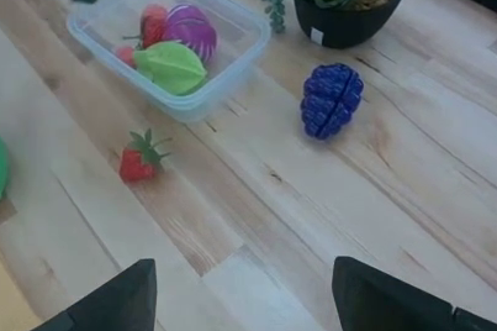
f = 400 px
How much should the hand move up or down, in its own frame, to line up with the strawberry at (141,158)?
2.5 cm down
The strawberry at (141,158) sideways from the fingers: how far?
6.5 cm left
